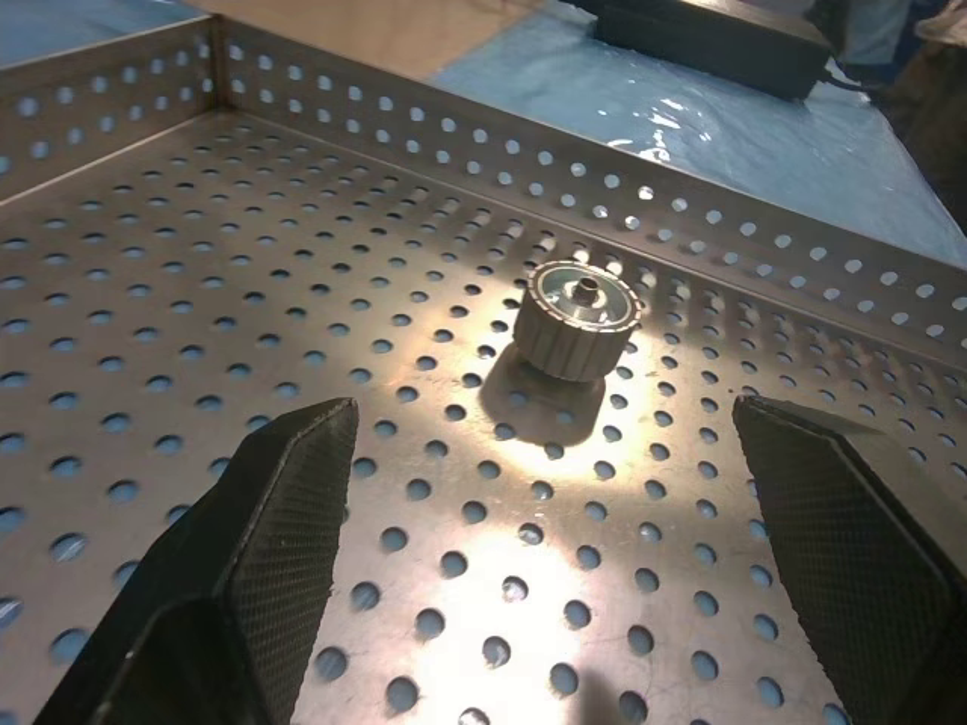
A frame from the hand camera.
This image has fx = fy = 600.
How about the mid-tray roller at (574, 317), does it exceed 8cm across?
No
